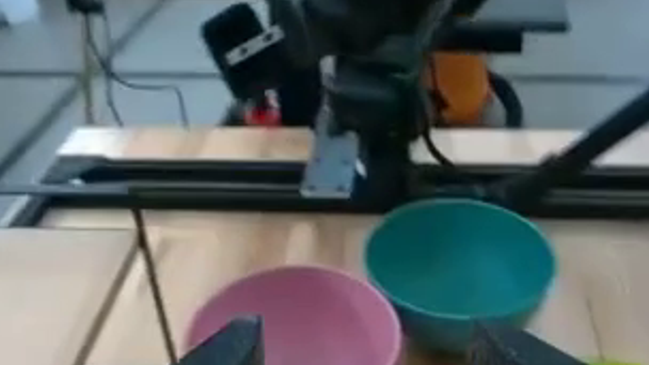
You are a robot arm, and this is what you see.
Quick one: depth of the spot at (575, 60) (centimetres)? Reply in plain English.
That's 300.0 cm.
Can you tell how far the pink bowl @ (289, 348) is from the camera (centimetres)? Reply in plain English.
It's 53.1 cm away.
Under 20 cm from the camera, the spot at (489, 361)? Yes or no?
yes
